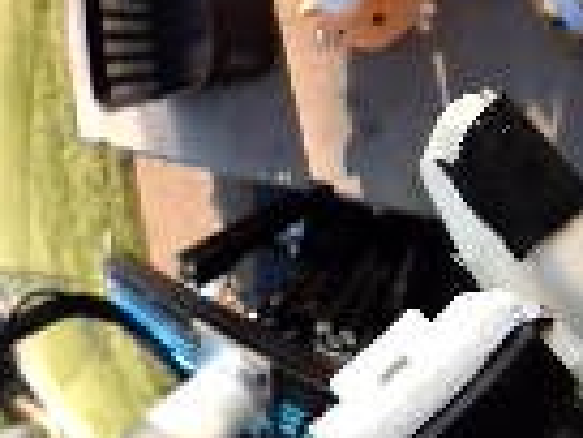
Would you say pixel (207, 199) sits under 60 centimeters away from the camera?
No.
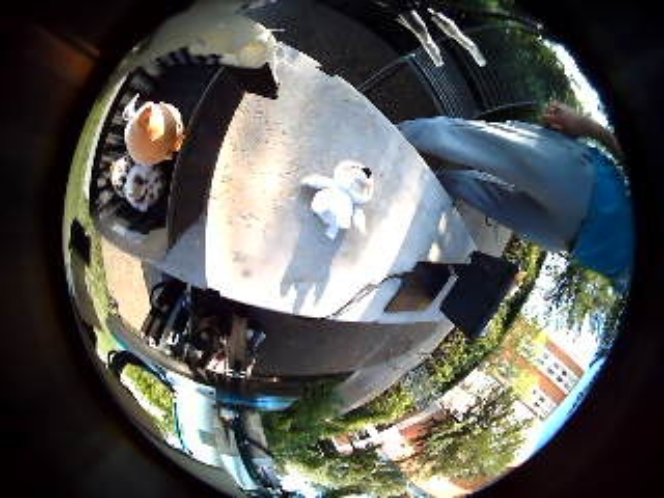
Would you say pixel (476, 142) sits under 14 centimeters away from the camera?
No.
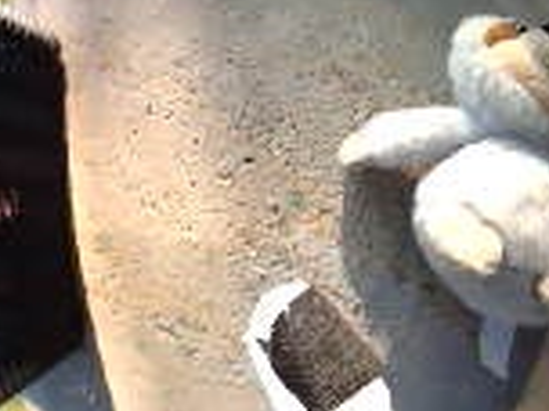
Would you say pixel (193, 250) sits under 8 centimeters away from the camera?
No.
